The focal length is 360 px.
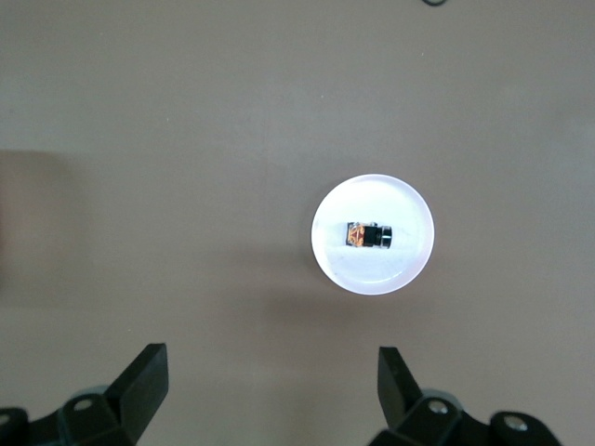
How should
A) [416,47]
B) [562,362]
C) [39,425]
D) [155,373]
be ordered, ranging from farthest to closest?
[562,362]
[416,47]
[155,373]
[39,425]

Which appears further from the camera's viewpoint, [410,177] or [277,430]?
[277,430]

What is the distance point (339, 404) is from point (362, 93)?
50.3cm

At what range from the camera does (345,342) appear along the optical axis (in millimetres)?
585

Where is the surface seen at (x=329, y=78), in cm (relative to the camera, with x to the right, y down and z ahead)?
(4.5, -22.1, 54.3)

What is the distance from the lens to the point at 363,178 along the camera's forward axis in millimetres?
544

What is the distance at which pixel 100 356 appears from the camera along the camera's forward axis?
1.983 feet

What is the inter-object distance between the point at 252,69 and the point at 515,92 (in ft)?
1.304

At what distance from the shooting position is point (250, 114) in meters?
0.553

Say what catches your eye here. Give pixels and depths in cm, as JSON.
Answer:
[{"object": "white plate", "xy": [373, 274], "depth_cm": 56.8}, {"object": "orange switch", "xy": [368, 234], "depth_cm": 53.2}]

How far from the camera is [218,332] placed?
591mm

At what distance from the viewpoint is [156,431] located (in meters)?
0.615

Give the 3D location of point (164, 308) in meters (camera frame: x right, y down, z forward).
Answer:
(-0.224, 0.139, 0.591)

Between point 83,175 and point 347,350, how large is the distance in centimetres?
51.2

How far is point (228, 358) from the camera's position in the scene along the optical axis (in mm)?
595

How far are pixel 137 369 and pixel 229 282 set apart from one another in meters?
0.461

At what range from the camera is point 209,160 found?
1.846 ft

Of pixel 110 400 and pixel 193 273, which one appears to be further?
pixel 193 273
